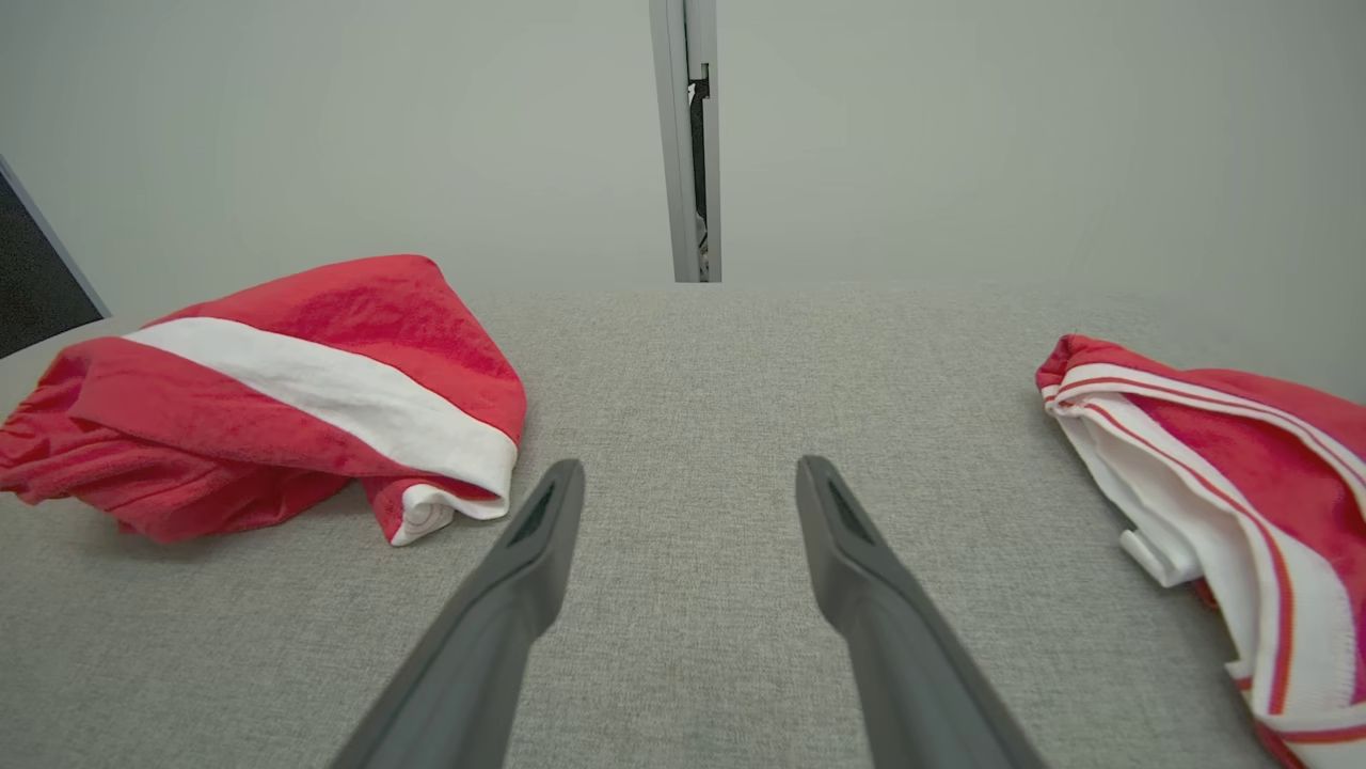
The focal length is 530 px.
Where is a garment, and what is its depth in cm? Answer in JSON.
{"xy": [201, 423], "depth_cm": 19.3}
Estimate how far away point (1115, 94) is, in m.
0.55
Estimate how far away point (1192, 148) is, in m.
0.56
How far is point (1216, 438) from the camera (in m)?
0.19
